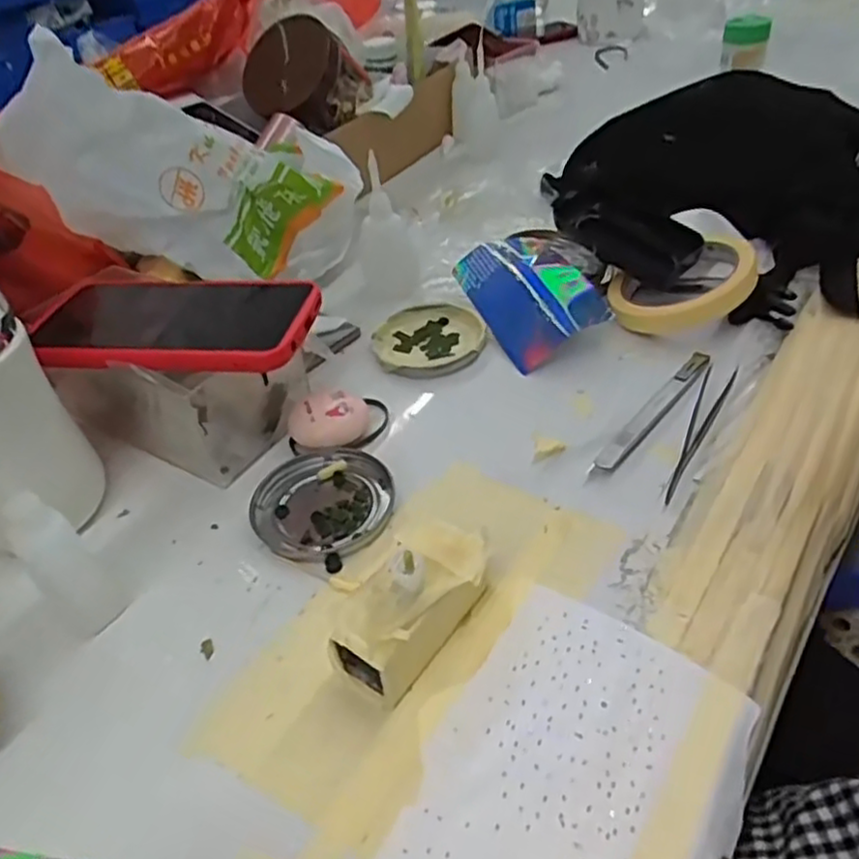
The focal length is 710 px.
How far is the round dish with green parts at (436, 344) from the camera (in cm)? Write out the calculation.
Opposite edges: (372, 349), (486, 332)
Physical span parallel to the image plane ≈ 8.3 cm
Span in the image = √((486 - 372)² + (349 - 332)²) = 115 px
Depth = focal length · physical span / span in the image = 710 · 8.3 / 115 = 51.2 cm
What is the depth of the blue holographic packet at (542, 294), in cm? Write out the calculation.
Opposite edges: (476, 245), (552, 357)
Physical span parallel to the image plane ≈ 9.8 cm
Span in the image = √((552 - 476)² + (357 - 245)²) = 135 px
Depth = focal length · physical span / span in the image = 710 · 9.8 / 135 = 51.5 cm
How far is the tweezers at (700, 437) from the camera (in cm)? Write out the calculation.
Opposite edges: (737, 366), (664, 500)
Physical span parallel to the image plane ≈ 8.8 cm
Span in the image = √((737 - 664)² + (500 - 366)²) = 153 px
Depth = focal length · physical span / span in the image = 710 · 8.8 / 153 = 40.8 cm
